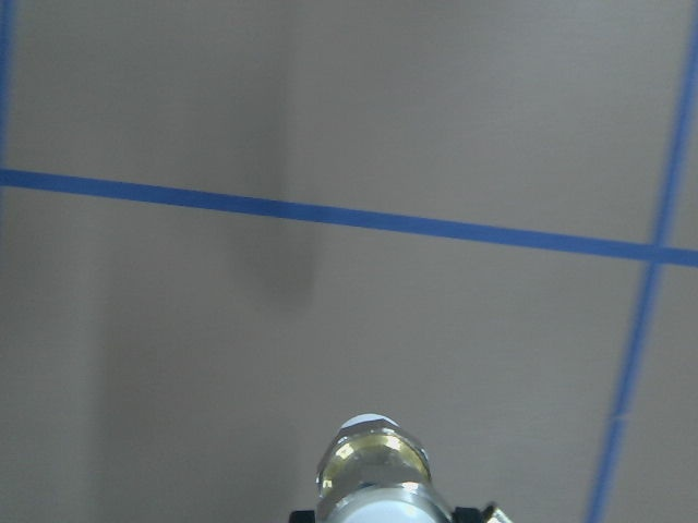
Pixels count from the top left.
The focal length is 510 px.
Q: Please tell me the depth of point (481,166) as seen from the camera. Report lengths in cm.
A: 29.9 centimeters
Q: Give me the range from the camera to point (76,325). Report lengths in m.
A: 0.308 meters
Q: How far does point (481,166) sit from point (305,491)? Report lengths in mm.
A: 230 millimeters
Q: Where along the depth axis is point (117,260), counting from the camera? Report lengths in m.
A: 0.304 meters
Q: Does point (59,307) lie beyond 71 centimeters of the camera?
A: No
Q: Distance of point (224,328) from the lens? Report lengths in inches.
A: 12.2 inches
